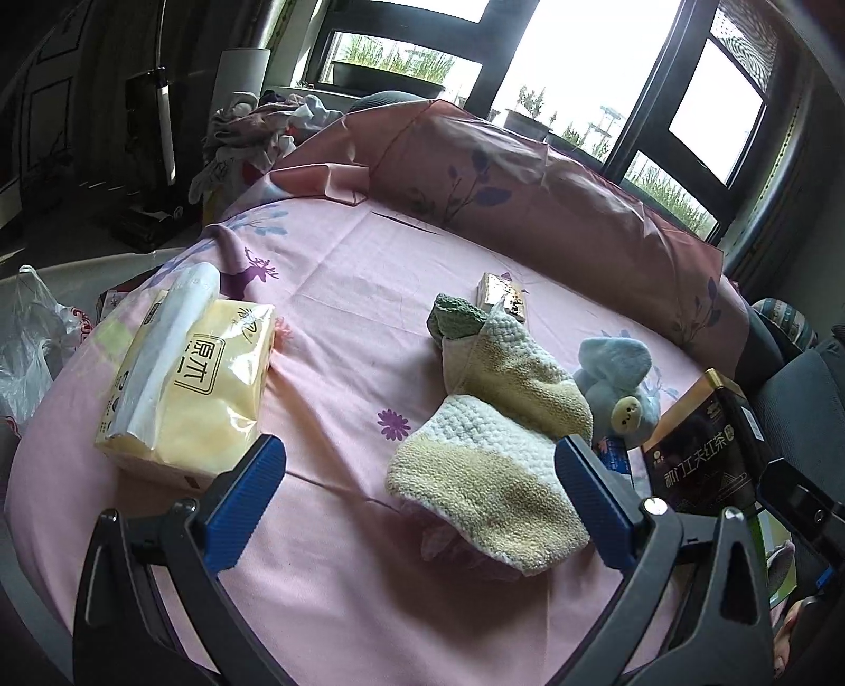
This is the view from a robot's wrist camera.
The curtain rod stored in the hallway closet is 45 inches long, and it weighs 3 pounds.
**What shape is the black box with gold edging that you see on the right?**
Rectangular box shape

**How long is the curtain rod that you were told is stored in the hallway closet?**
45 inches

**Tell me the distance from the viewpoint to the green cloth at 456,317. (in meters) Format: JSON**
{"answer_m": 0.253}

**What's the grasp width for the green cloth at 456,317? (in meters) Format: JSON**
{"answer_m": 0.042}

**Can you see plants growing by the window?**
Yes, there are green plants by the window.

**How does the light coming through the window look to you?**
Very bright and overexposed

